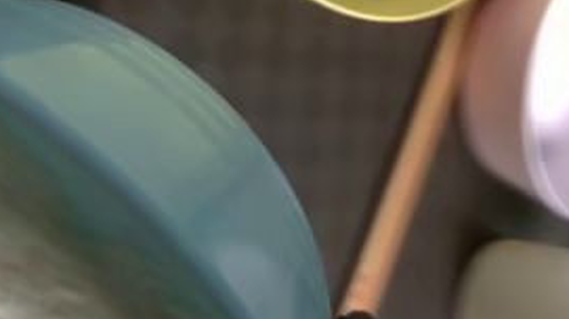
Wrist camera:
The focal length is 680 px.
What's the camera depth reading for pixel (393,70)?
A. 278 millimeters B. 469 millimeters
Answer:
A
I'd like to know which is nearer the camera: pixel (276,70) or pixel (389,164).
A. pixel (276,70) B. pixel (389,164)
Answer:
A
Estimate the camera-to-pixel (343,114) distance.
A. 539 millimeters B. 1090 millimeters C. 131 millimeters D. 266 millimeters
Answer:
D
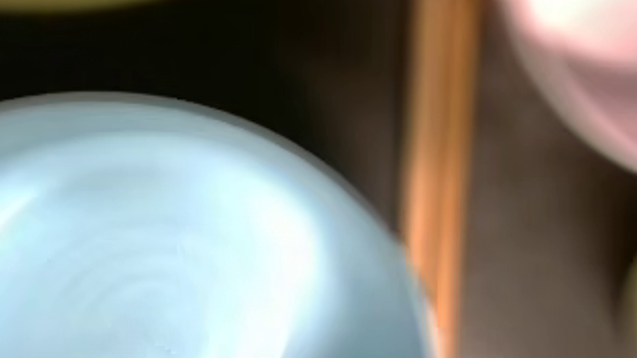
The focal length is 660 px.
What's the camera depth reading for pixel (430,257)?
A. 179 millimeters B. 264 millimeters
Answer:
A
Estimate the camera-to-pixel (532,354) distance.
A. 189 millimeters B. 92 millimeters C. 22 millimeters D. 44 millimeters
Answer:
A
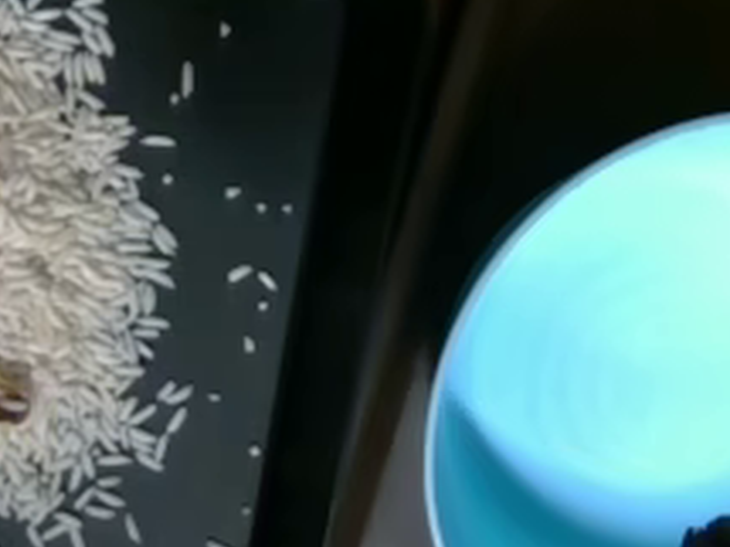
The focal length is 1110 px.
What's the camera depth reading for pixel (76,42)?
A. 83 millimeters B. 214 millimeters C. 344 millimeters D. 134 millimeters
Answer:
B
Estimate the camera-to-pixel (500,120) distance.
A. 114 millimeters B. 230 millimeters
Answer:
B
